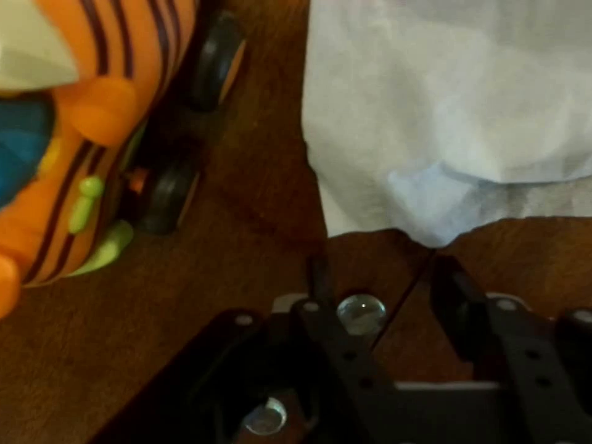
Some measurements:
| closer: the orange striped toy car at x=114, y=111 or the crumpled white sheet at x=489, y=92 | The orange striped toy car. |
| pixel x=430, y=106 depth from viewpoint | 14.4 centimeters. |
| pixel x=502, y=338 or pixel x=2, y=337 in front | Pixel x=502, y=338. |
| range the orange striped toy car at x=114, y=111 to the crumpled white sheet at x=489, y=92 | 11.2 centimeters. |
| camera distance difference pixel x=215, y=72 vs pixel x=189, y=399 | 3.4 centimeters. |
